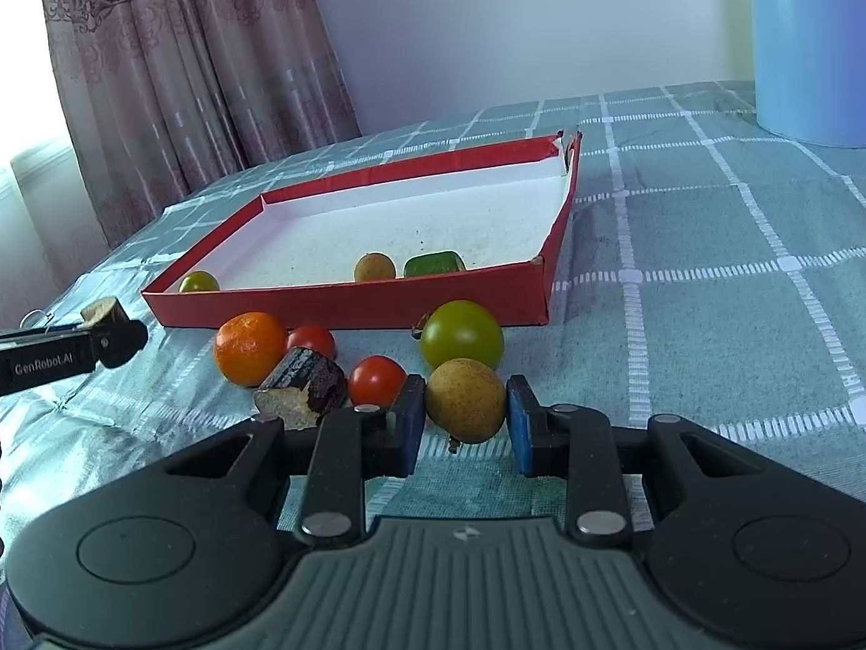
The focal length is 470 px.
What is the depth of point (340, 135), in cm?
142.7
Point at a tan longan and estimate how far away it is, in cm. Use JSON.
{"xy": [465, 399], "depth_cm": 12.5}
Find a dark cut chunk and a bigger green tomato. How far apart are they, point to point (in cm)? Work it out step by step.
Dark cut chunk: at (305, 388), depth ≈ 17.9 cm
Bigger green tomato: at (462, 335), depth ≈ 18.7 cm
Gap in the image plane ≈ 6.8 cm
Depth gap = 18.7 − 17.9 = 0.8 cm
Total distance = √(gap in the image plane² + depth gap²) = √(6.8² + 0.8²) = 6.8 cm
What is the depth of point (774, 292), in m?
0.189
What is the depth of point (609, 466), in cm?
7.1
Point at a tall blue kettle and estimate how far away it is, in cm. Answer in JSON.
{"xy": [815, 27], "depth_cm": 27.4}
